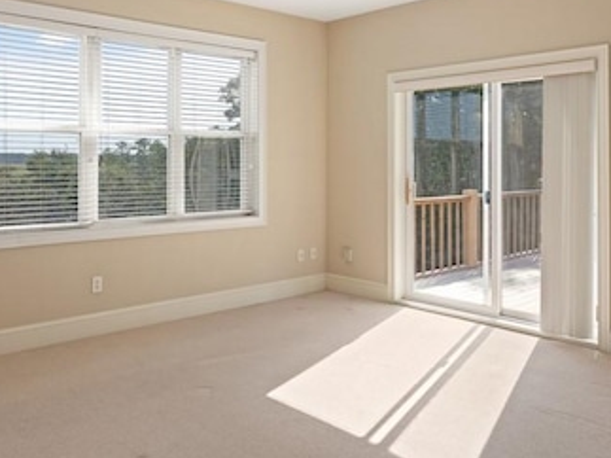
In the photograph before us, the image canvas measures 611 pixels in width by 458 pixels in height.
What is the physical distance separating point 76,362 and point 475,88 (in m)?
3.67

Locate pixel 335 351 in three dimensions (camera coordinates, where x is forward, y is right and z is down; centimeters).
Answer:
(429, 22, 83)

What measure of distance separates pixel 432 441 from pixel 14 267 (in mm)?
3026

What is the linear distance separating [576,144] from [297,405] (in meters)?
2.70

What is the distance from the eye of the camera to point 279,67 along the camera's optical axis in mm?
5652

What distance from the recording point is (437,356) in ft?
13.6

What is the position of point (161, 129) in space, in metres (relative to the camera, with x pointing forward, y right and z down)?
(5.01, -1.19, -0.84)

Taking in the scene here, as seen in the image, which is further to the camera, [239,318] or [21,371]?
[239,318]

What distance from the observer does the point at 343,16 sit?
574 cm

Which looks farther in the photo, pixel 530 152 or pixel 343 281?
pixel 343 281

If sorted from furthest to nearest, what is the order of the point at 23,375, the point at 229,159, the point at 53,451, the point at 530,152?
the point at 229,159 > the point at 530,152 > the point at 23,375 > the point at 53,451

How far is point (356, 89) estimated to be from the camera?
5778 millimetres

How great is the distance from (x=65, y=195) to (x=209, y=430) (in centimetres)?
231

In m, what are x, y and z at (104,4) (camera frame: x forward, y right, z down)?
(4.53, -1.53, -1.72)

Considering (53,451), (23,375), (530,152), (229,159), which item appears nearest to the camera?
(53,451)

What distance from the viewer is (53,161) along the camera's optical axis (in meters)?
4.47

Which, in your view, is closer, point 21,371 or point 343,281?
point 21,371

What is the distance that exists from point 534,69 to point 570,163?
0.76 m

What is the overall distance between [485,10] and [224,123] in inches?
96.2

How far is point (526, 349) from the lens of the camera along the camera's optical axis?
14.1ft

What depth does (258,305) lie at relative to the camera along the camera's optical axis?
18.4 ft

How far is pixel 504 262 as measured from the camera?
4.97m

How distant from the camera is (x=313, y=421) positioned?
3.20 metres
